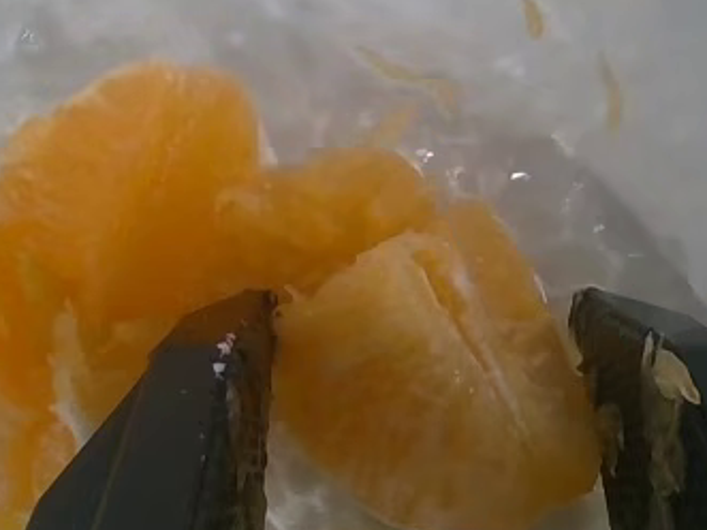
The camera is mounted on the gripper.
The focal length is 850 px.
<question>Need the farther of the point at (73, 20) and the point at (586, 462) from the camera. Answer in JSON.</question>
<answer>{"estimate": "point at (73, 20)"}</answer>
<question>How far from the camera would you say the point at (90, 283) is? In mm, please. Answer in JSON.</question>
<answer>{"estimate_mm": 99}</answer>
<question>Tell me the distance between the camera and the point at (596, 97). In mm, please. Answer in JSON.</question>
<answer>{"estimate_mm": 119}</answer>
